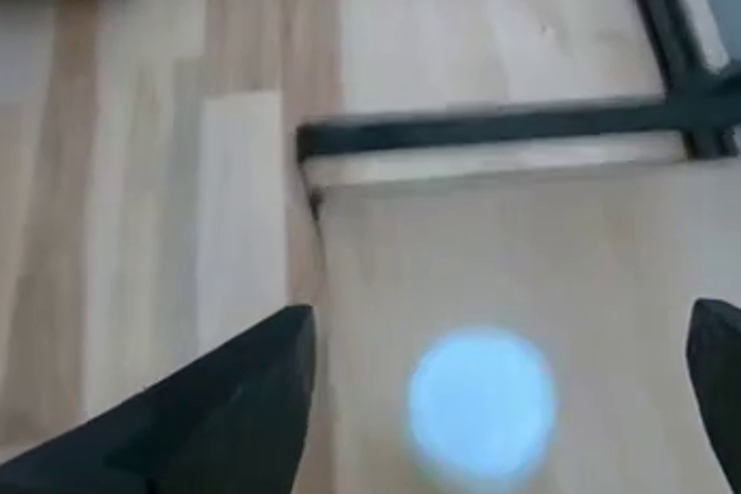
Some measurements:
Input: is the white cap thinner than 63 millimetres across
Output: Yes
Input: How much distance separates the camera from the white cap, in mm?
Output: It's roughly 122 millimetres from the lens.
